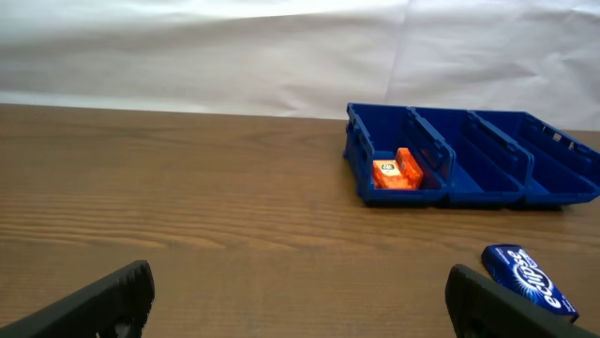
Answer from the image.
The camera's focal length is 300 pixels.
Camera-to-blue box at column 513, row 268 range?
A) 0.16 metres B) 0.28 metres
B)
Do you need to move left to be aligned with the blue box at column 513, row 268?
A) Yes B) No
B)
